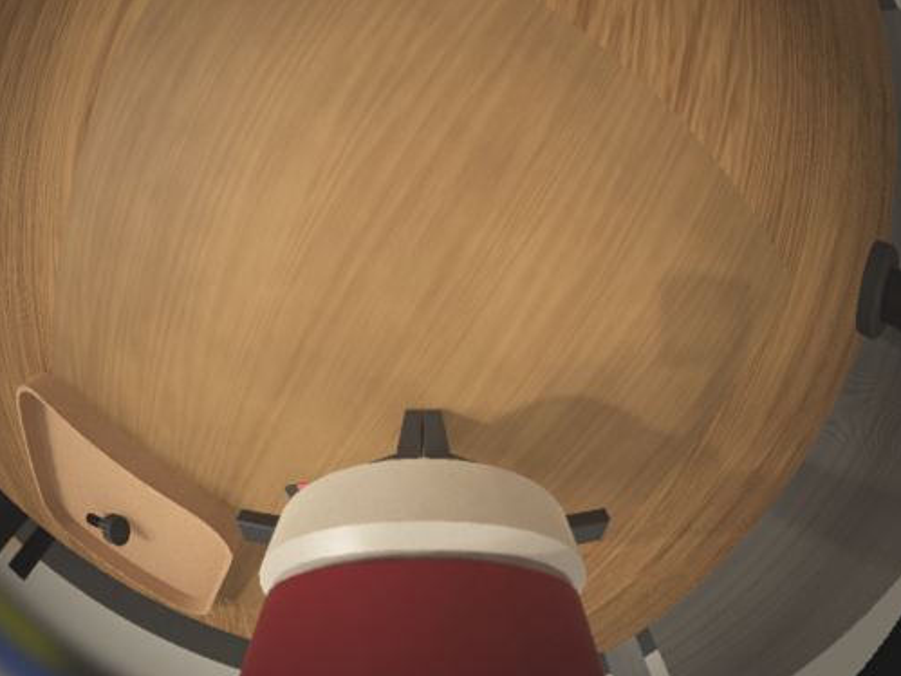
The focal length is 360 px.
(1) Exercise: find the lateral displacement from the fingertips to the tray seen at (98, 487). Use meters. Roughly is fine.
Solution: 0.23 m left
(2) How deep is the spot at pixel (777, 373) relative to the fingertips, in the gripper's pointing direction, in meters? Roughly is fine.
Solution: About 0.01 m
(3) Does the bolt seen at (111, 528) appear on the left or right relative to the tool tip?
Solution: Left
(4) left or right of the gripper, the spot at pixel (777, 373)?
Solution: Right
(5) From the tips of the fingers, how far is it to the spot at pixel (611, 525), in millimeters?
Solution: About 151 mm
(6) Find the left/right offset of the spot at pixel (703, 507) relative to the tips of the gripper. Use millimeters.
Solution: 216 mm right
